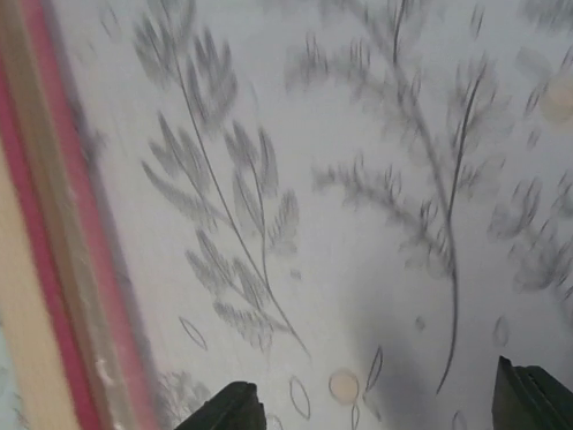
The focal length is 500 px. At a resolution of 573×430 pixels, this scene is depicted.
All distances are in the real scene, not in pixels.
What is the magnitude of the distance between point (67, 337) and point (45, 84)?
2.78 inches

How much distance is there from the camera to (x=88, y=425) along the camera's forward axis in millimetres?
130

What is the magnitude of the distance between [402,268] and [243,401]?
56 millimetres

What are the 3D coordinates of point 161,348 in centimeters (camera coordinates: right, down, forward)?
(-3.4, 3.7, 14.3)

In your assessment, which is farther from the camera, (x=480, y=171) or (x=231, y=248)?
(x=231, y=248)

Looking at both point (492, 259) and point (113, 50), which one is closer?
point (492, 259)

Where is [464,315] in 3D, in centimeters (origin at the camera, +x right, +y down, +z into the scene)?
(4.4, 2.5, 11.6)

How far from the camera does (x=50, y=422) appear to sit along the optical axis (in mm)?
130

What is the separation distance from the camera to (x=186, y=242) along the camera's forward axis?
14.1 centimetres

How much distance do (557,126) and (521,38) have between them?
0.076ft

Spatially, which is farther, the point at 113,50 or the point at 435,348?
the point at 113,50

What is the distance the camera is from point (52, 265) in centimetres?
13.8

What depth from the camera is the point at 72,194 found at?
14.7cm

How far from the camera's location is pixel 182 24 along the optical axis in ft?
0.47

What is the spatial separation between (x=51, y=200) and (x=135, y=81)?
39mm

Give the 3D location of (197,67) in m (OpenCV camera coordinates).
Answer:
(-0.023, -0.040, 0.141)

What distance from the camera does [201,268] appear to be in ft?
0.46

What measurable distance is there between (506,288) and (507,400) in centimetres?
3.9

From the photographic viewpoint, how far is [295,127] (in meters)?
0.13

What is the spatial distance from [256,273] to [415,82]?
2.54 inches

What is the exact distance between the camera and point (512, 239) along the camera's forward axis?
11.3 cm
